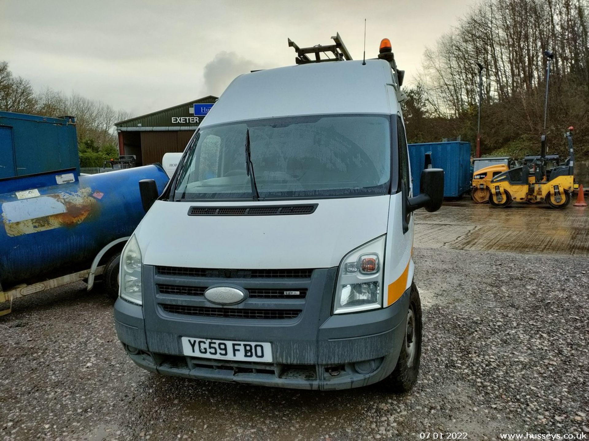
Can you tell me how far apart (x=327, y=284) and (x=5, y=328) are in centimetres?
415

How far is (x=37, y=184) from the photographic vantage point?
16.7 ft

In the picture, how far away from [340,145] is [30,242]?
3777 mm

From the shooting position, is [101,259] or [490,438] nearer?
[490,438]

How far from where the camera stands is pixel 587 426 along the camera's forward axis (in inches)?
103

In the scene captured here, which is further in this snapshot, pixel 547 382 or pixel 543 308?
pixel 543 308

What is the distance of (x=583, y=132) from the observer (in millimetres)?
22594

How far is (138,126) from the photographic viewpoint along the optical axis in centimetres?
2712

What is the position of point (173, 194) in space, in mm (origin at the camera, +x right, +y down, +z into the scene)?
(-953, -201, 3324)

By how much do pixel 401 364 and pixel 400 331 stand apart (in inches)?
14.9

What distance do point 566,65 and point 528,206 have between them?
61.3 feet

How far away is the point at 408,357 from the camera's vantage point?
296cm

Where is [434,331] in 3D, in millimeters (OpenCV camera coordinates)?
(1385, 1099, 4195)

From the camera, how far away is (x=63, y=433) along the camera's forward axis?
2.69m

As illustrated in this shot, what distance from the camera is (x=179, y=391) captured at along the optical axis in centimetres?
312

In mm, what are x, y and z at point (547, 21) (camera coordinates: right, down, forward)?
(18507, -14601, 30969)

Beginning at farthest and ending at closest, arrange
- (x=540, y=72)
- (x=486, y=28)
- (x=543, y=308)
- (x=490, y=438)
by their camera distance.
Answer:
(x=486, y=28) > (x=540, y=72) > (x=543, y=308) > (x=490, y=438)

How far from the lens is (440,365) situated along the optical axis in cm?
346

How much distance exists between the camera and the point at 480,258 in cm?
735

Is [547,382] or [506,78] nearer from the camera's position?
[547,382]

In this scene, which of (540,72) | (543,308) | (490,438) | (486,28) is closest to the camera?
(490,438)

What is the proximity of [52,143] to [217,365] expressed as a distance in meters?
4.81

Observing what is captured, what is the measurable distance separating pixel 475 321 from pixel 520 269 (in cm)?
265
